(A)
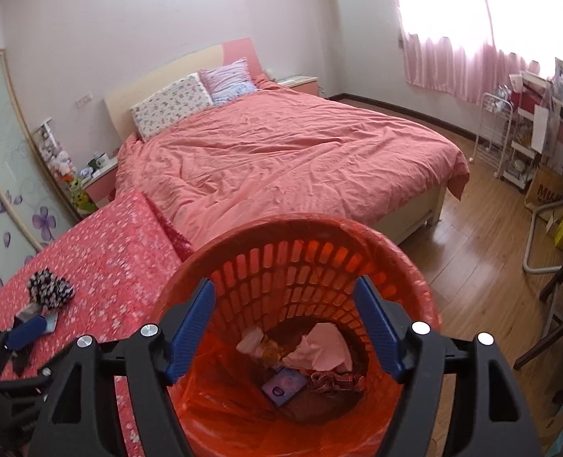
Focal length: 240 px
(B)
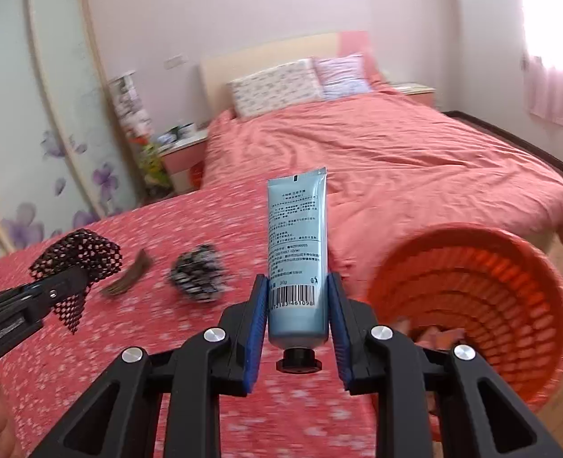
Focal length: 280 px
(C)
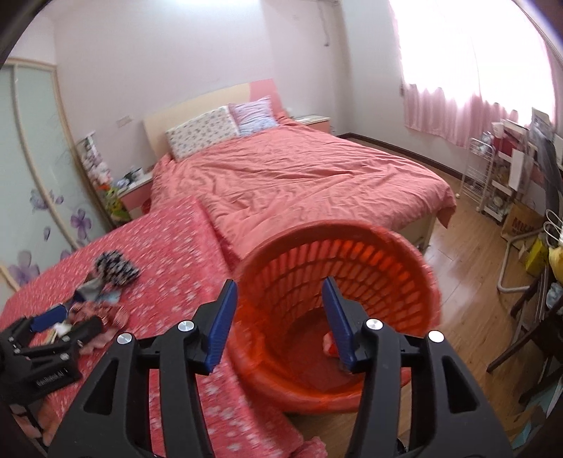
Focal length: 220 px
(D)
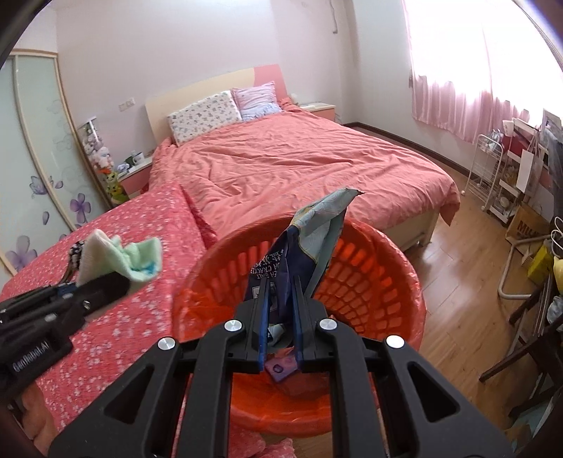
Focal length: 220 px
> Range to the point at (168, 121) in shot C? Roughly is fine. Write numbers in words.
one hundred seventy-one centimetres
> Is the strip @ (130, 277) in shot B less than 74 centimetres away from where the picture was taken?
yes
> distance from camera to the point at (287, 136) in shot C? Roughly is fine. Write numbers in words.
one hundred sixty-six centimetres
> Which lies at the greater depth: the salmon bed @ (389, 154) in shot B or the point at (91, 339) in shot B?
the salmon bed @ (389, 154) in shot B
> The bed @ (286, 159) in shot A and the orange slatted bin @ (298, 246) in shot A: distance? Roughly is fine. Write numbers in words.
sixty-four centimetres
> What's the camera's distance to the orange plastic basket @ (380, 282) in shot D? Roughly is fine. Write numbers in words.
twenty-five centimetres
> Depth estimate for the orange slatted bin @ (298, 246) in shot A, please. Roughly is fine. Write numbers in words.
thirty centimetres
